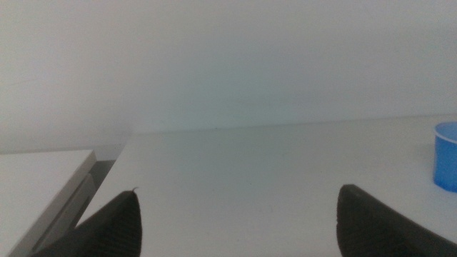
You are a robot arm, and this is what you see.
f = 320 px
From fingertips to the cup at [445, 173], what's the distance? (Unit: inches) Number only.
15.9
